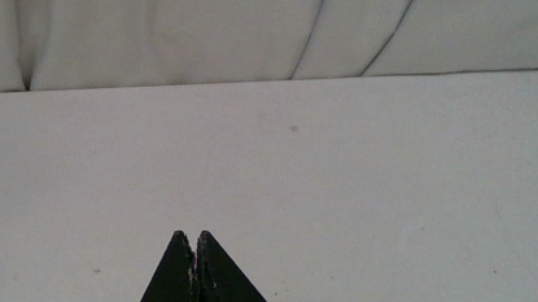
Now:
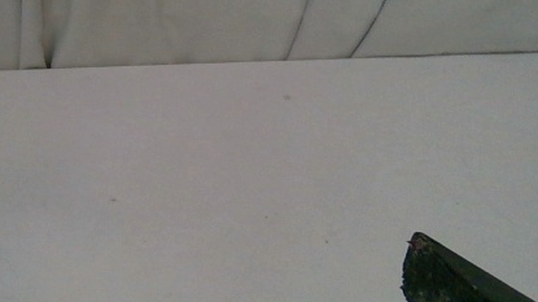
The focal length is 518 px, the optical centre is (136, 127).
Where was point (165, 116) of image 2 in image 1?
[157, 153]
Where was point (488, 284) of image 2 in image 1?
on the gripper
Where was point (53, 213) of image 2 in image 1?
[26, 289]
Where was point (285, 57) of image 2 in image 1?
[291, 76]
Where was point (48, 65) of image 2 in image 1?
[27, 87]
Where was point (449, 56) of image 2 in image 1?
[468, 72]
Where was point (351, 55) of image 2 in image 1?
[363, 73]
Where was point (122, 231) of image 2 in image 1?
out of view
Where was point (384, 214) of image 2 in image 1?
[412, 287]
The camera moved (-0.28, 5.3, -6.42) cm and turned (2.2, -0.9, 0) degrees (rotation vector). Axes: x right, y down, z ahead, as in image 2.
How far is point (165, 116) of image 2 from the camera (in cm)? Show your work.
Same point in image 1: (157, 153)
Lens distortion: small
With the camera's turn undone = (157, 153) rotated by (-2.2, 0.9, 0) degrees = (165, 173)
Disparity in y = 173 - 116 = 57 px
Pixels from centre = 173 - 127 = 46 px
Depth = (focal length × move down - pixels from centre × move ahead) / disparity = (518 × 5.3 - 46 × (-6.42)) / 57 = (2745.4 - (-295.32)) / 57 = 3040.72 / 57 = 53.3 cm
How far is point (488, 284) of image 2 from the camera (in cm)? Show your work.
Same point in image 1: it moves with the camera, so can't triangulate
Estimated depth ≈ 8.2 cm
